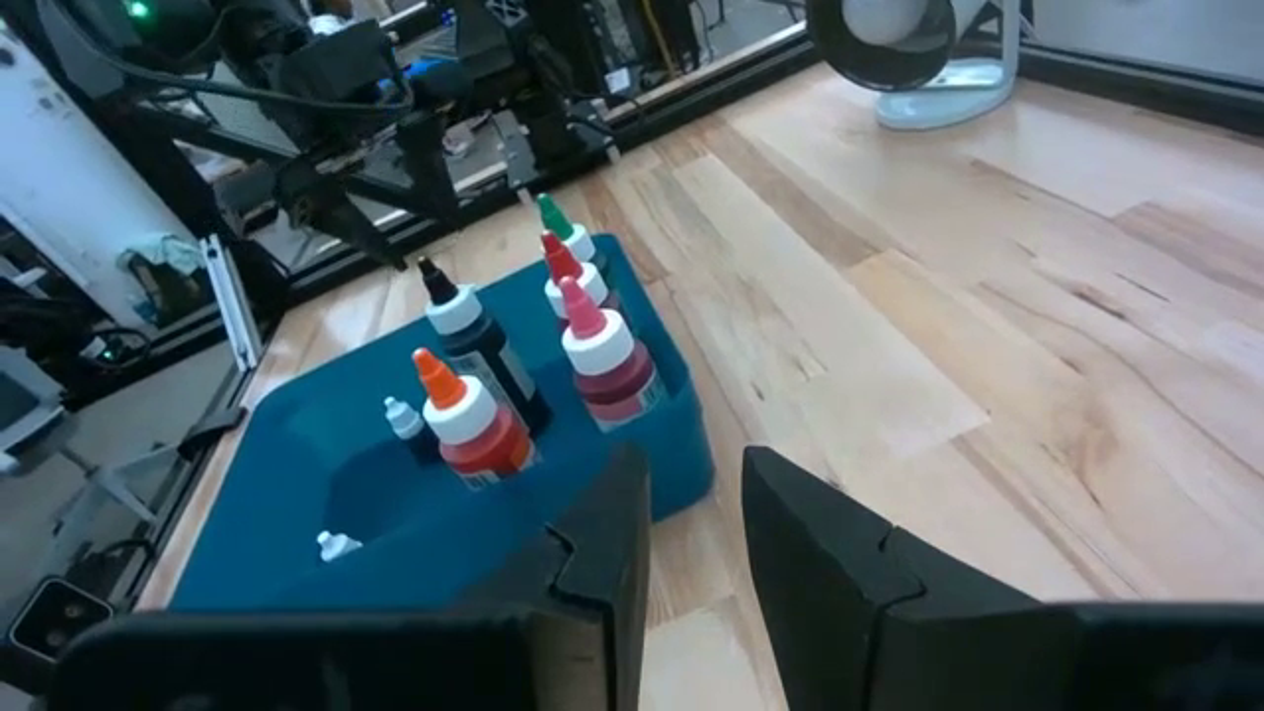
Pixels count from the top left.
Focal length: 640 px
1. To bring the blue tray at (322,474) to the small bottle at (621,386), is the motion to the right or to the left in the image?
right
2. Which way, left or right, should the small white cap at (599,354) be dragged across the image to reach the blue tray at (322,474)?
left
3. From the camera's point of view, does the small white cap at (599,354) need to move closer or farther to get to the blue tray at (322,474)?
farther
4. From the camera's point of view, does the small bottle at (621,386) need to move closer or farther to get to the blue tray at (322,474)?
farther
